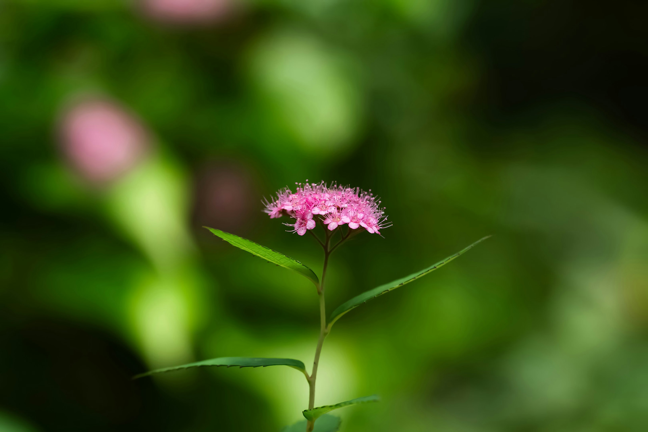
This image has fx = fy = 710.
Q: please estimate depth for the serrated leaf edge @ 404,282
(Unit: mm) Roughly is fine. Don't use digits.
A: two hundred forty-three millimetres
Q: Tell me the distance between the serrated leaf edge @ 404,282 and the spot at pixel 334,201. (Unit: mm) Roughly is fine. Don't use digits.
A: fifty-one millimetres
Q: Along the viewing direction, how far away is the spot at pixel 315,203? (Unit: mm) Roughly is fine. Don't use digits.
A: two hundred eighty-one millimetres
Q: What depth would a depth sensor at the camera report for the spot at pixel 334,201? (Unit: mm) Roughly is fine. Don't use digits.
A: two hundred seventy-seven millimetres
